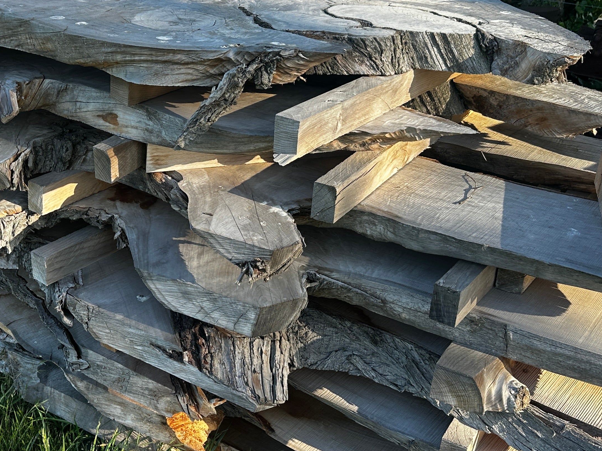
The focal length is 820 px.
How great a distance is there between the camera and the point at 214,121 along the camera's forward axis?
2.38 m

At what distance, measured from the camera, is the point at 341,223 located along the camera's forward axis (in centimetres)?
246

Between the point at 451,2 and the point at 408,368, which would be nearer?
the point at 408,368

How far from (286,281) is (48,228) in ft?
3.87

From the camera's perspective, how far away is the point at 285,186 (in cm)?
256

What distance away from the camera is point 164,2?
298 centimetres

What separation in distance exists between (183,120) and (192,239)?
0.39 meters

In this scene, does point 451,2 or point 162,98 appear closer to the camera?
point 162,98

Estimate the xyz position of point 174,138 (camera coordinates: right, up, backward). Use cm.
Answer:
(-38, 26, -242)

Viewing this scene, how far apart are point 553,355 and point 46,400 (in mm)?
1846

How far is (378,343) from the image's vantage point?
2.60 meters

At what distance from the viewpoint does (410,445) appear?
258 cm

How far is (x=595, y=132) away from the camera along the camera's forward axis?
137 inches

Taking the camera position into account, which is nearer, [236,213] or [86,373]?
[236,213]

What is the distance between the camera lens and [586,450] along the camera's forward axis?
2325mm

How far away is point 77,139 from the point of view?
2768 millimetres

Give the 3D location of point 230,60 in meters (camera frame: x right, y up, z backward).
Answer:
(-0.20, 0.47, -2.31)

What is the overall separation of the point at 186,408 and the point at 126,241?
594mm

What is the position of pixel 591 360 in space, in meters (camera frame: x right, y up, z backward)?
(0.75, -0.35, -2.24)

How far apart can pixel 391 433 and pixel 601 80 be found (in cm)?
288

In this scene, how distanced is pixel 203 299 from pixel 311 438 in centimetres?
76
